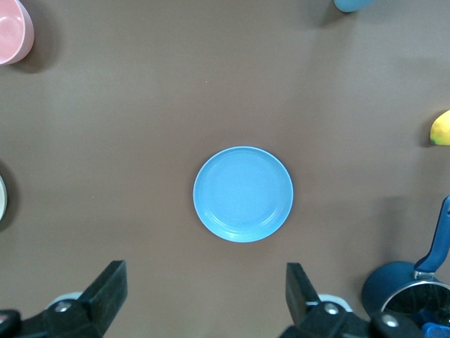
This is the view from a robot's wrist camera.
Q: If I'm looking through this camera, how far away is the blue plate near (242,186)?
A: It's roughly 22.0 inches from the lens.
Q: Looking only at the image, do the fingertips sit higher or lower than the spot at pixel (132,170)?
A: The fingertips are lower in the image.
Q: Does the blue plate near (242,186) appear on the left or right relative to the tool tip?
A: Confirmed: right.
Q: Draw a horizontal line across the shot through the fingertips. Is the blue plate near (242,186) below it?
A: No.
